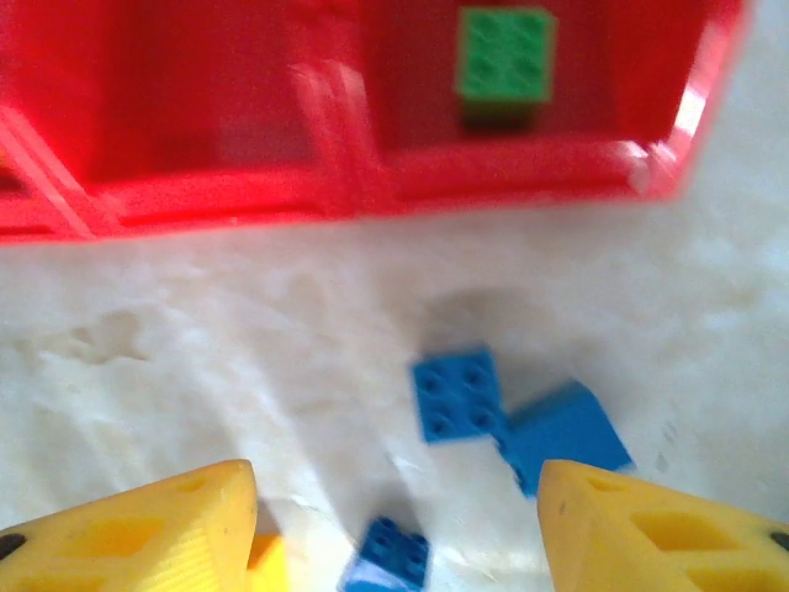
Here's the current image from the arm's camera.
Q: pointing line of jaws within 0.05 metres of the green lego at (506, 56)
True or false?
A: false
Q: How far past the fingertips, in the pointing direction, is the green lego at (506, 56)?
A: ~0.128 metres
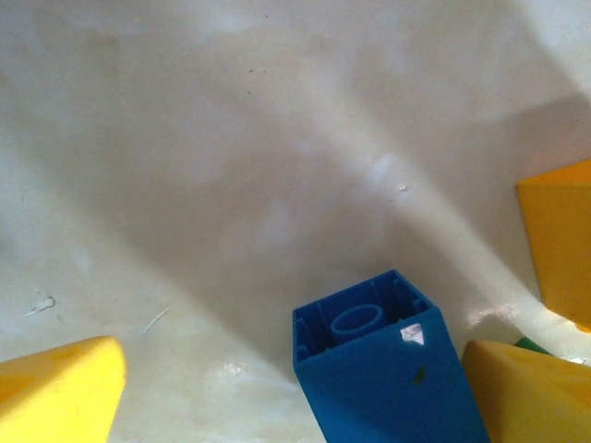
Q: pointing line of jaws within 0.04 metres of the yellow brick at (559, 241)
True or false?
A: false
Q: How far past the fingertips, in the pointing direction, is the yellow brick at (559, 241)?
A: ~0.010 metres
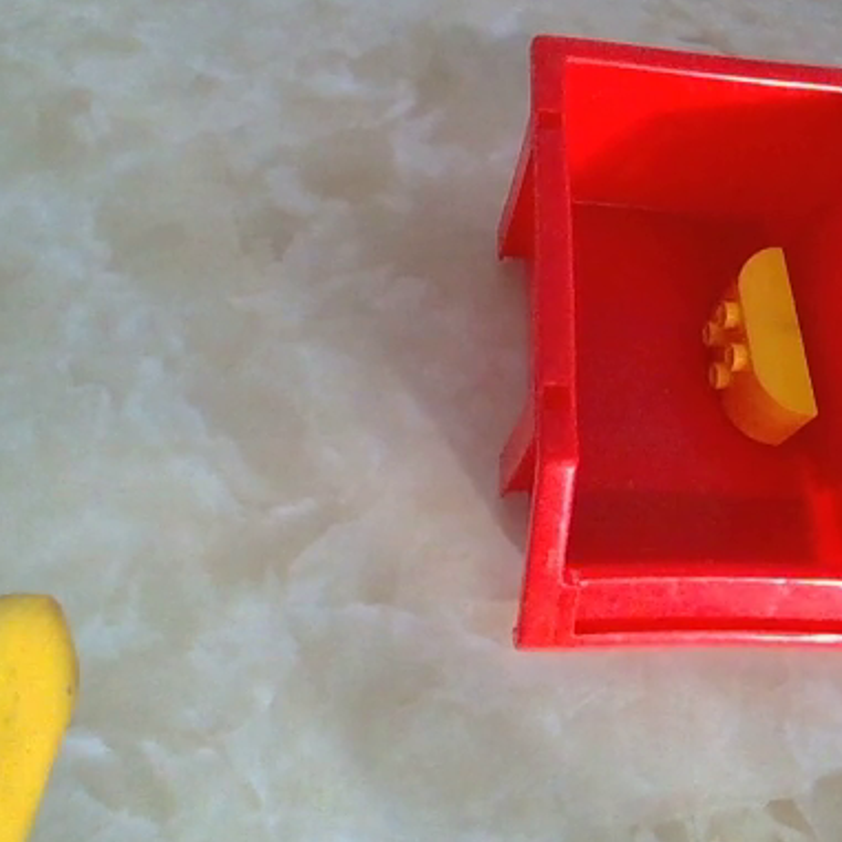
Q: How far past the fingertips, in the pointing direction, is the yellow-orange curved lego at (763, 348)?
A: ~0.190 metres
